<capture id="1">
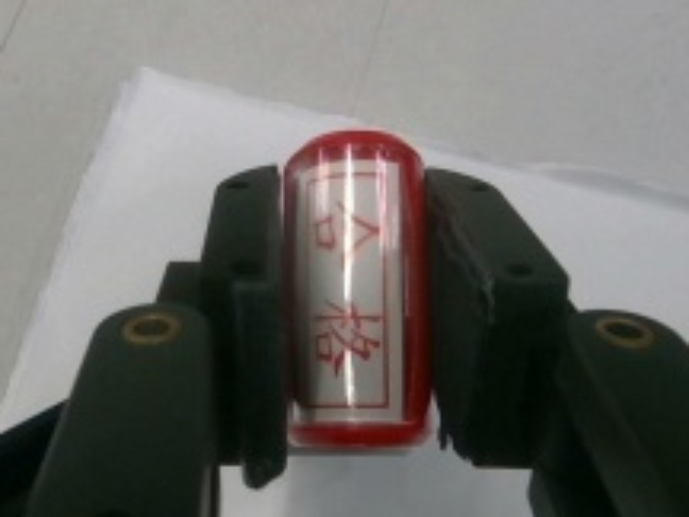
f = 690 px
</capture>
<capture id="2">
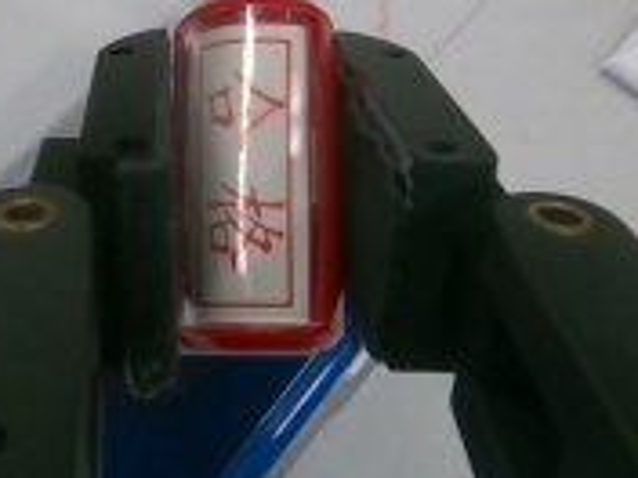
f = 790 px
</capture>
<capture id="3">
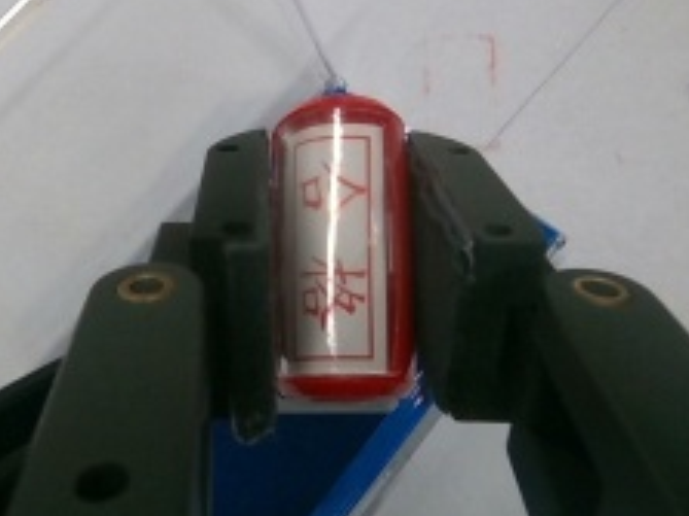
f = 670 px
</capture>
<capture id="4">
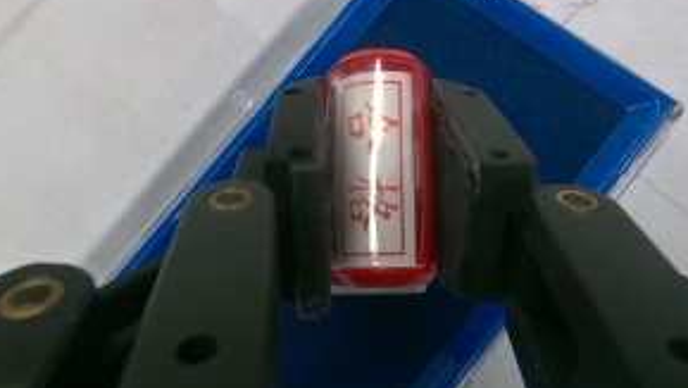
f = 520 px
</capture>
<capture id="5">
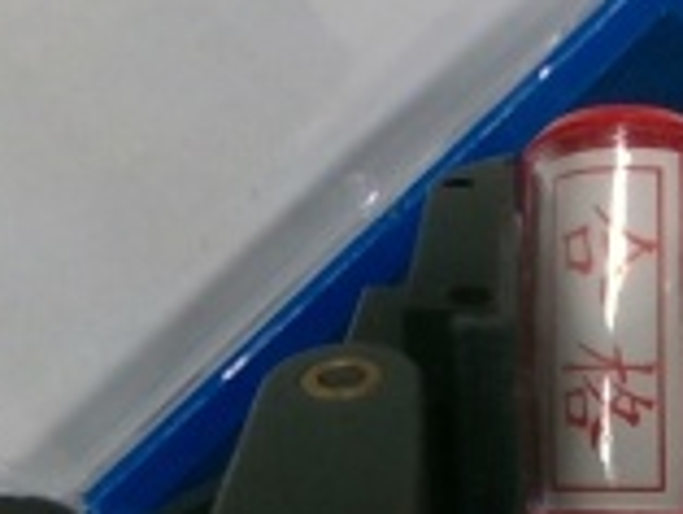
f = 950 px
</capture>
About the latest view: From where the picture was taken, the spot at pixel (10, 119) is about 0.192 m away.
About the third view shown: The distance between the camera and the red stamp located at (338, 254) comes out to 0.102 m.
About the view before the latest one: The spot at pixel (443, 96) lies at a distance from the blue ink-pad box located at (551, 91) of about 0.042 m.
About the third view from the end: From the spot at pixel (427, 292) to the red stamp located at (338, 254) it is 0.014 m.
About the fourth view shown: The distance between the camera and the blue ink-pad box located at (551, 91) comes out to 0.131 m.
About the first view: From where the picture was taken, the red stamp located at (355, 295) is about 0.101 m away.
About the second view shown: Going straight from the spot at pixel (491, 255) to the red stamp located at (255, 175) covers 0.033 m.
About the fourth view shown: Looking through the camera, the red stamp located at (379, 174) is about 0.101 m away.
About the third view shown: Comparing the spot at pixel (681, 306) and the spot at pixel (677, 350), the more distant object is the spot at pixel (681, 306).
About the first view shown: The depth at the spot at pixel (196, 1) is 0.183 m.
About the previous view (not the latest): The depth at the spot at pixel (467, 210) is 0.085 m.
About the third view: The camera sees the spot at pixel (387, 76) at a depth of 0.230 m.
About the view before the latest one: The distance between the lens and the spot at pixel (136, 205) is 0.156 m.
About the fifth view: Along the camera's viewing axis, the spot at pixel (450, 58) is 0.178 m out.
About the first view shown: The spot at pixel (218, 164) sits 0.164 m from the camera.
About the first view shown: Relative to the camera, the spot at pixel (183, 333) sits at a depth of 0.078 m.
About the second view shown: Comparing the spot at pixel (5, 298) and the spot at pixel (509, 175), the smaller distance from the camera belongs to the spot at pixel (5, 298).
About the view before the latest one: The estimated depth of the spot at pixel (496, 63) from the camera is 0.134 m.
